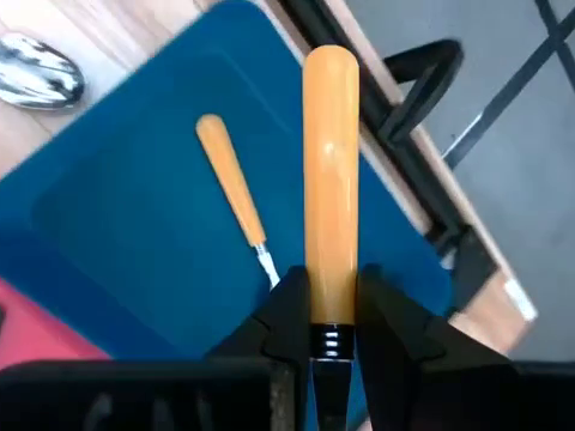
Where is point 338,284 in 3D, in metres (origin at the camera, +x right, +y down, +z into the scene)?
(0.013, 0.018, 0.099)

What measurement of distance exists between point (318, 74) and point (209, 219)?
0.602ft

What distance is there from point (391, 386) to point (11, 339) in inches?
10.19

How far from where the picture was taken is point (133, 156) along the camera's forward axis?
24.9 cm

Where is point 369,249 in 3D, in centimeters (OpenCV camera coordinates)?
(6.8, 2.8, 31.9)

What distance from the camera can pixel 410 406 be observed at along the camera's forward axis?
0.062 m

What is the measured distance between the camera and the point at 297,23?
274mm

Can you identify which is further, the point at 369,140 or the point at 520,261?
the point at 520,261

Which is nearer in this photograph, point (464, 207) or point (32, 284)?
point (32, 284)

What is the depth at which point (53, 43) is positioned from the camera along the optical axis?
8.86 inches

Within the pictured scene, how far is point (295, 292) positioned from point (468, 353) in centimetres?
3.7

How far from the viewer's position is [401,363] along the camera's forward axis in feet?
0.214

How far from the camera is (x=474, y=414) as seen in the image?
0.143 ft

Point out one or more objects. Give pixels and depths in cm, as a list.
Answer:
- orange-handled spoon [328,180]: 10.3 cm

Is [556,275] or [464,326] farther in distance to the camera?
[556,275]

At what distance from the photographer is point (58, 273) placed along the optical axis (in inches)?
9.51

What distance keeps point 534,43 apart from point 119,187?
69.27 inches

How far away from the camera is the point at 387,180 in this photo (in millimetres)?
318
